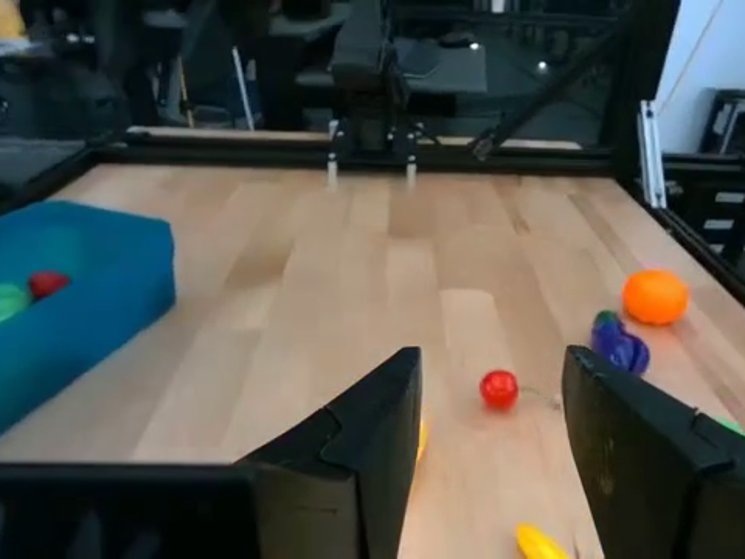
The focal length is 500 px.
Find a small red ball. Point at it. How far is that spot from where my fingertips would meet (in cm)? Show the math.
Where the fingertips would meet: pixel (493, 372), depth: about 11.0 cm
Small red ball: pixel (498, 387), depth: about 31.8 cm
Ahead = object depth - fingertip depth = 31.8 - 11.0 = 20.8 cm
Right of the fingertips: about 2.3 cm
Down from the fingertips: about 4.6 cm
Distance = sqrt(ahead^2 + right^2 + down^2) = sqrt(20.8^2 + 2.3^2 + 4.6^2) = 21.4 cm
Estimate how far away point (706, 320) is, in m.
0.43
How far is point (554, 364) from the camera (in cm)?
37.0
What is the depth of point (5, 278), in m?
0.38
